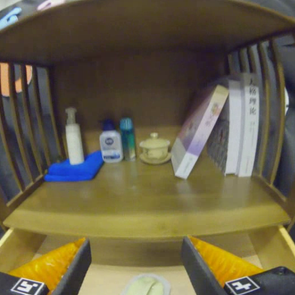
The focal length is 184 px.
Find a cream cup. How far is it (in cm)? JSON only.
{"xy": [156, 148], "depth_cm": 46.0}
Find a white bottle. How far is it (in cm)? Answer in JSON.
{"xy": [74, 138], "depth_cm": 49.3}
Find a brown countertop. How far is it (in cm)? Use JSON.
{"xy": [144, 206], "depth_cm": 31.3}
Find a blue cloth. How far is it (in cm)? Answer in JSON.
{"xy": [74, 170], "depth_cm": 43.6}
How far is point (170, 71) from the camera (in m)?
0.432
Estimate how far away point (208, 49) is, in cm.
36.1
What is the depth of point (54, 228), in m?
0.263
